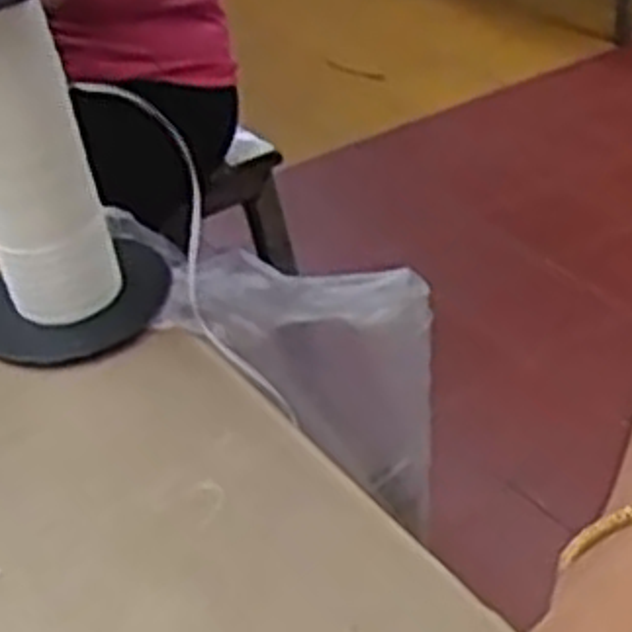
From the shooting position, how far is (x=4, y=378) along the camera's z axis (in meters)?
0.55

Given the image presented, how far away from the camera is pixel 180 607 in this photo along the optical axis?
0.42 m

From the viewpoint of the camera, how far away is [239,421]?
50.8 centimetres

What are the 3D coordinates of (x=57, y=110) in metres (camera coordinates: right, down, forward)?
(-0.110, -0.087, 0.539)

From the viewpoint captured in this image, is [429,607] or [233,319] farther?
[233,319]

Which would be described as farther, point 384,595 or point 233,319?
point 233,319

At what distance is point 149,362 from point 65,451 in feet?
0.23

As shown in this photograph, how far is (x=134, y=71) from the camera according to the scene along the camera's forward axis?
3.465 ft

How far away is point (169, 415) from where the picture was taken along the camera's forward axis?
51.3cm

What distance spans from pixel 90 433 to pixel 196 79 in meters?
0.68

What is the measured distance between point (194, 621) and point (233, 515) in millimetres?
54

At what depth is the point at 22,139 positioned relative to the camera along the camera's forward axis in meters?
0.53

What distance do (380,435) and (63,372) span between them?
0.713ft

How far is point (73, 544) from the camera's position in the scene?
45.7 centimetres

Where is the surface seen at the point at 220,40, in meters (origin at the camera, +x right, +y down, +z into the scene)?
(-0.086, -0.246, 1.144)

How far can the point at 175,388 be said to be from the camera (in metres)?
0.53

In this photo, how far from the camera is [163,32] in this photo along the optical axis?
1085 mm

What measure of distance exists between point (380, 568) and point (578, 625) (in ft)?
0.56

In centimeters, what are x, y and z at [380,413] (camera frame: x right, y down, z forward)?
(3.6, 5.5, 69.0)

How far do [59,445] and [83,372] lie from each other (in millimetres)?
53
